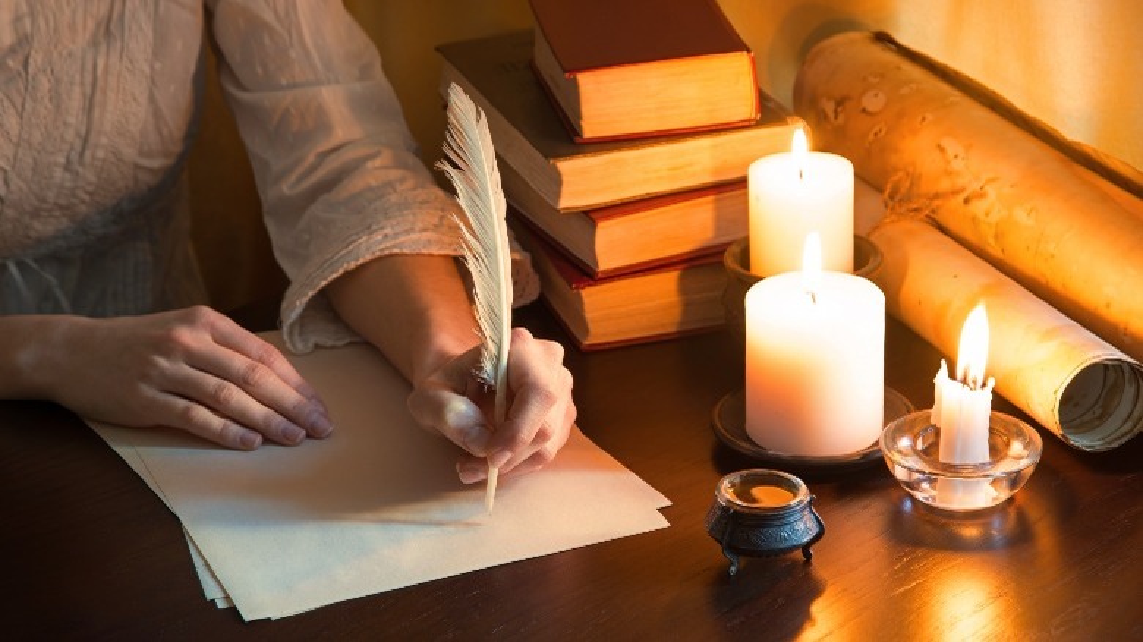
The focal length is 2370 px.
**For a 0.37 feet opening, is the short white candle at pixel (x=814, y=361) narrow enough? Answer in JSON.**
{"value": true}

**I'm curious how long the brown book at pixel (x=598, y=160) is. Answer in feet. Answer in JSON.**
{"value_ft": 0.8}

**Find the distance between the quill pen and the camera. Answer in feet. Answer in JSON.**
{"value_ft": 4.7}

